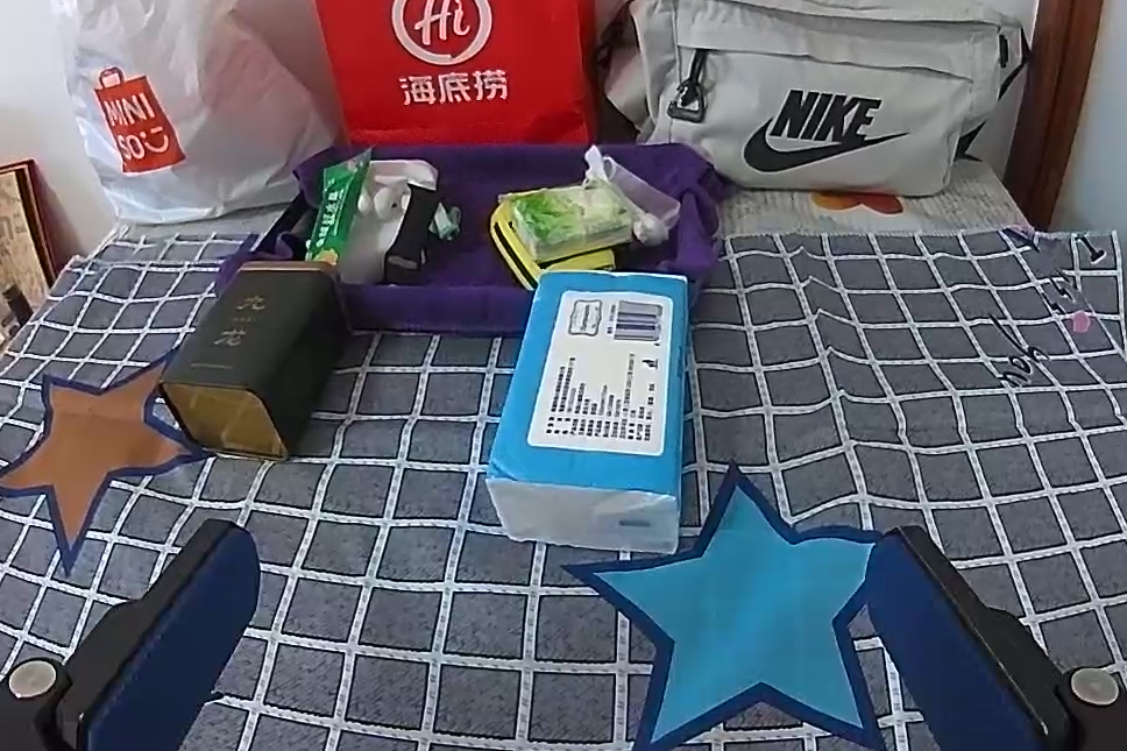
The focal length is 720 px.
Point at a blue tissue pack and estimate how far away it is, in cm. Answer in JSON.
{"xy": [585, 467], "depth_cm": 32.4}
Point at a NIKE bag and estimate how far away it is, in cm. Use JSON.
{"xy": [805, 89], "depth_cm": 54.5}
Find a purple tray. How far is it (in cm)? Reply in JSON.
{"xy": [468, 293], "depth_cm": 46.1}
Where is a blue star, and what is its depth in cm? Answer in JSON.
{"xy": [746, 615], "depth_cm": 31.1}
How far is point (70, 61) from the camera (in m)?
0.510
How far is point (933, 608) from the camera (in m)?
0.087
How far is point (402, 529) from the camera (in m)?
0.369
